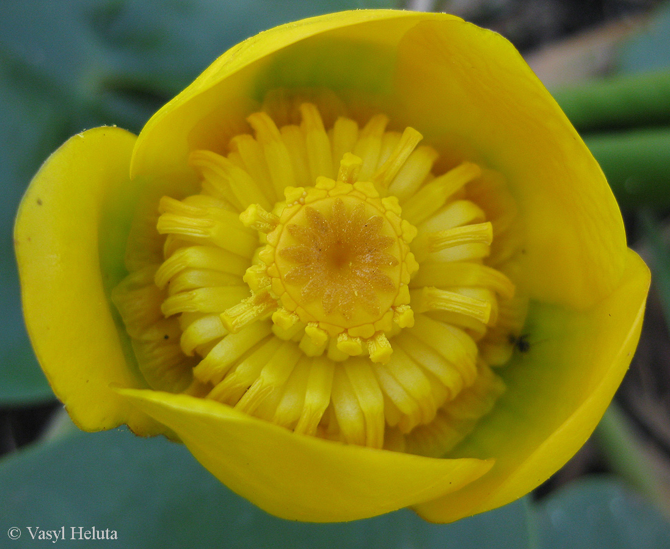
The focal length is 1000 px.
Input: will need to grip the yellow flower at (339, 273), how wide is it
I need it in cm. Answer in JSON.
Output: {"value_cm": 4.3}
Input: will need to grip the ring of stamens, how wide is it
I need it in cm. Answer in JSON.
Output: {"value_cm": 2.8}
Input: I want to know how far the yellow anther at (454, 303) is from the camera. I need it in cm. Answer in JSON.
Output: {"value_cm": 6.9}
